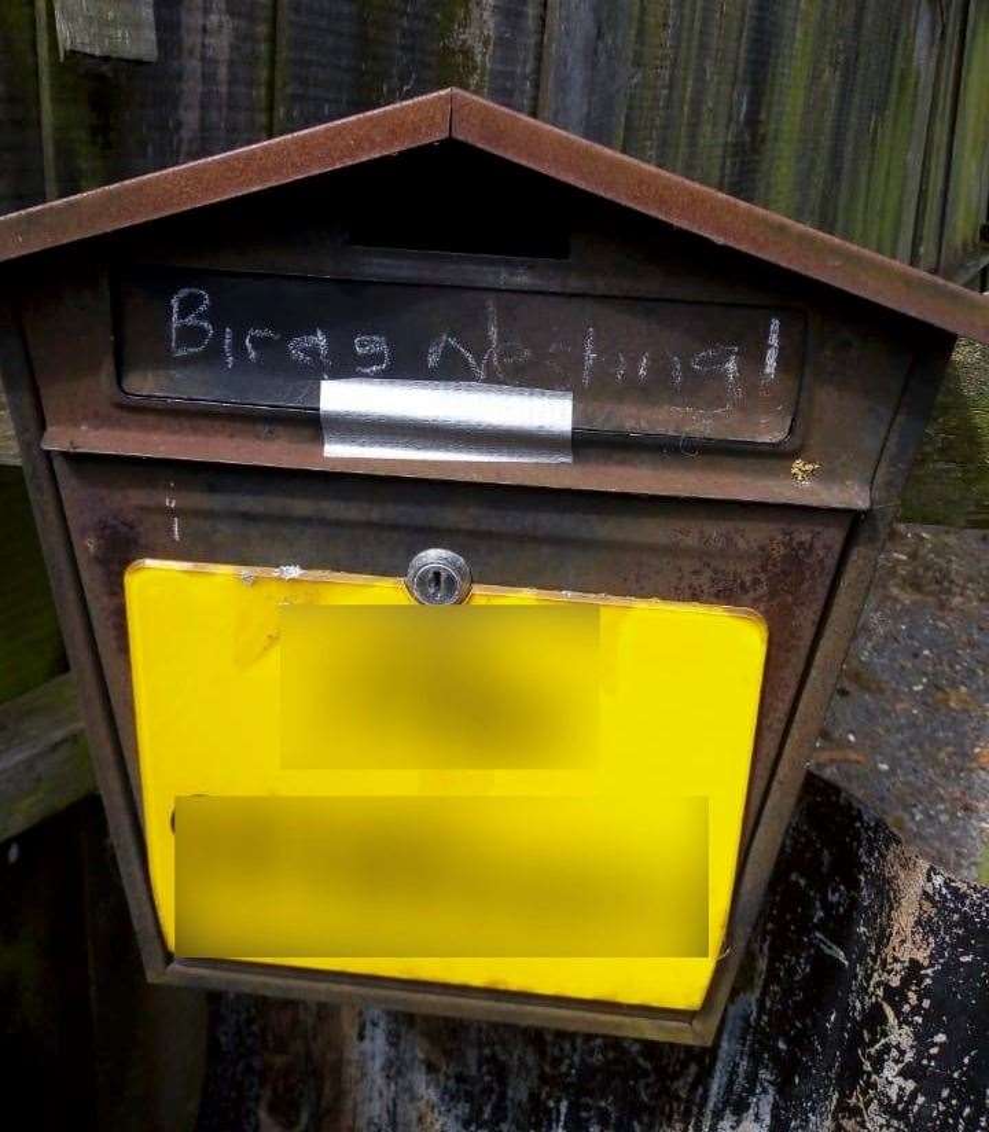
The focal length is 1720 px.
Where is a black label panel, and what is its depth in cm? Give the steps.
Position in the image: (463, 345)
Endpoints: (122, 323), (798, 372)
Span in pixels = √((798 − 122)² + (372 − 323)²) = 678 px
Real span ≈ 22.1 cm
Depth = focal length × real span / span in pixels = 1720 × 22.1 / 678 = 56.1 cm
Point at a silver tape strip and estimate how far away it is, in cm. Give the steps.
Position in the image: (444, 422)
Endpoints: (320, 414), (570, 427)
Span in pixels = √((570 − 320)² + (427 − 414)²) = 250 px
Real span ≈ 8.3 cm
Depth = focal length × real span / span in pixels = 1720 × 8.3 / 250 = 57.1 cm
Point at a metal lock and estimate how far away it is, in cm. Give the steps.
Position in the image: (438, 579)
Endpoints: (407, 572), (470, 584)
Span in pixels = √((470 − 407)² + (584 − 572)²) = 64 px
Real span ≈ 2.2 cm
Depth = focal length × real span / span in pixels = 1720 × 2.2 / 64 = 59.1 cm
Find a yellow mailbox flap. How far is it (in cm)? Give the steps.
Position in the image: (444, 776)
Endpoints: (142, 738), (741, 820)
Span in pixels = √((741 − 142)² + (820 − 738)²) = 605 px
Real span ≈ 21.6 cm
Depth = focal length × real span / span in pixels = 1720 × 21.6 / 605 = 61.4 cm
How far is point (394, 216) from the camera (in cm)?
60.4
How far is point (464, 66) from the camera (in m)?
0.809
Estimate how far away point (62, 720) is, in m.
0.756
